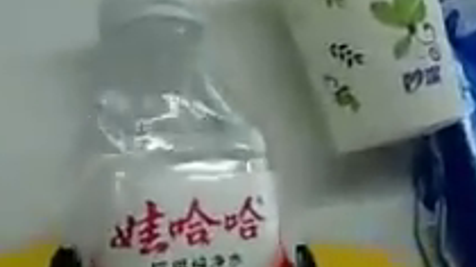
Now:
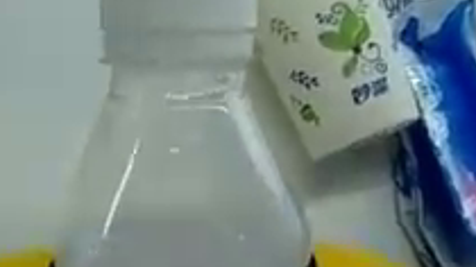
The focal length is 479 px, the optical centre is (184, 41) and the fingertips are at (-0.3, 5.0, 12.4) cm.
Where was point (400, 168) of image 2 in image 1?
[423, 177]
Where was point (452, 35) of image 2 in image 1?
out of view
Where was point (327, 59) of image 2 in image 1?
[377, 35]
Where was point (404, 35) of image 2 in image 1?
[446, 27]
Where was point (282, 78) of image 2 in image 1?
[316, 51]
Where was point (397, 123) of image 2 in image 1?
[439, 121]
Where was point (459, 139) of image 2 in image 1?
out of view
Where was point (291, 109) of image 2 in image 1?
[321, 90]
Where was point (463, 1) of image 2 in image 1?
out of view
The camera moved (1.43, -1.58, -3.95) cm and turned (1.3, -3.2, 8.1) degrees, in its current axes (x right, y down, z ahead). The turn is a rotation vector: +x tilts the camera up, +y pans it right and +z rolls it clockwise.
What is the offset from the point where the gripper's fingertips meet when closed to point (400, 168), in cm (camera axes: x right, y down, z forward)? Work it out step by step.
Match in image 1: (423, 177)
Lens distortion: too large to triangulate
Estimated depth ~ 21.9 cm
Right of the camera ~ 10.9 cm
Down from the camera ~ 6.4 cm
Offset = (right, down, depth) - fingertips = (10.9, 6.4, 21.9) - (-0.3, 5.0, 12.4) = (11.2, 1.4, 9.5) cm
Would the fingertips close on that exact spot? no
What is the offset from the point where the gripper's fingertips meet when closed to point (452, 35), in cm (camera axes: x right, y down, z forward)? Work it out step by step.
Match in image 1: out of view, so can't triangulate
Estimated depth ~ 23.1 cm
Right of the camera ~ 14.5 cm
Down from the camera ~ -0.3 cm
Offset = (right, down, depth) - fingertips = (14.5, -0.3, 23.1) - (-0.3, 5.0, 12.4) = (14.8, -5.3, 10.7) cm
Would the fingertips close on that exact spot? no
